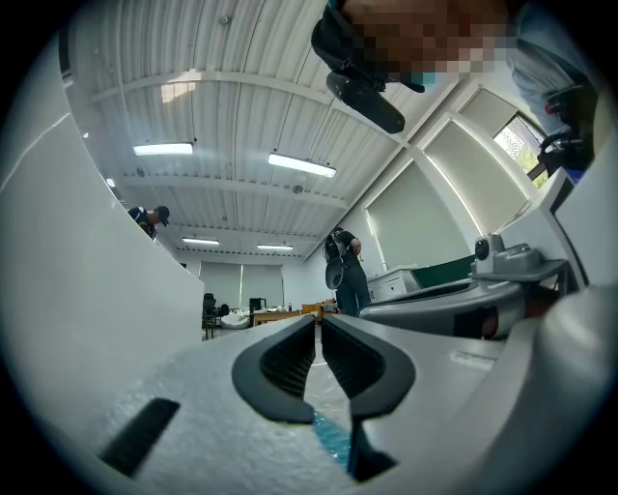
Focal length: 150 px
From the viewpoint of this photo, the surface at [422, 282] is 1.45 meters away.
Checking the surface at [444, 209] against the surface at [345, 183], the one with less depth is the surface at [444, 209].
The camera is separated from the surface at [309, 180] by 2.98 meters.
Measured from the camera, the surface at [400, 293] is 1.81 meters away.
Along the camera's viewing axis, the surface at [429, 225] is 2.03 meters out.
